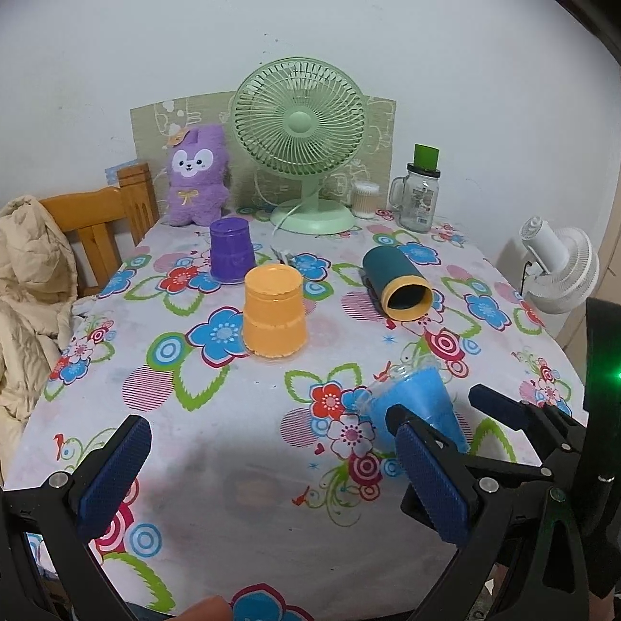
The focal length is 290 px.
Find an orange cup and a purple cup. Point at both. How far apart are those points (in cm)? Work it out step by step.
Orange cup: pixel (274, 313), depth: about 26.4 cm
Purple cup: pixel (232, 255), depth: about 37.6 cm
Gap across the image: about 10.1 cm
Depth gap = 37.6 - 26.4 = 11.2 cm
Distance = sqrt(gap across the image^2 + depth gap^2) = sqrt(10.1^2 + 11.2^2) = 15.1 cm
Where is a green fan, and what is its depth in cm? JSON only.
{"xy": [298, 115], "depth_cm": 34.4}
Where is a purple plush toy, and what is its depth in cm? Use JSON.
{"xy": [198, 192], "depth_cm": 53.1}
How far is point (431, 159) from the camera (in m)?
0.444
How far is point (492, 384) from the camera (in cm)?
25.6
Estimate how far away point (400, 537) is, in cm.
16.4
